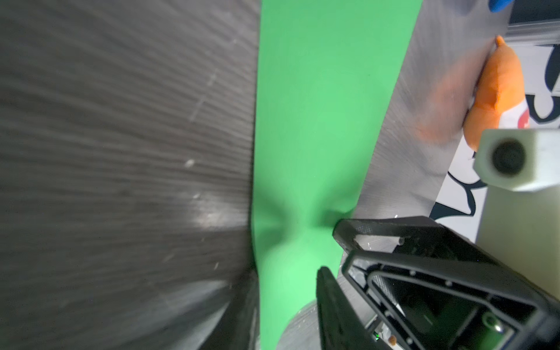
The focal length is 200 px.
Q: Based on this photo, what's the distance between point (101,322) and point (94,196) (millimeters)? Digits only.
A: 37
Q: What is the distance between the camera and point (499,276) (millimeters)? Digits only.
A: 94
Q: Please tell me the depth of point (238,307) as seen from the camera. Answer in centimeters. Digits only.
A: 6.7
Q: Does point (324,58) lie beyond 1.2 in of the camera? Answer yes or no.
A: yes
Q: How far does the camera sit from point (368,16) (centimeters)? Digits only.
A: 8.4
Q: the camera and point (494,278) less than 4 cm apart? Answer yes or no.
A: no
